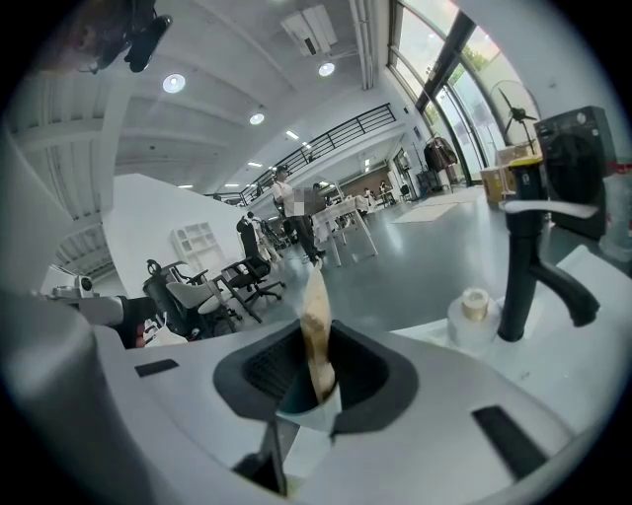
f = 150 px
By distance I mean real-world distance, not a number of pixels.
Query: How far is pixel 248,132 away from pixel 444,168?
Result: Estimated: 6.82 m.
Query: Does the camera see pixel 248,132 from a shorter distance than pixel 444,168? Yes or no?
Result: no
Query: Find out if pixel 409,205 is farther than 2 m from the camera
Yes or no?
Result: yes
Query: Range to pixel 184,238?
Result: It's 2.50 m away.
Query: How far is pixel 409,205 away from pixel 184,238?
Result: ~5.50 m
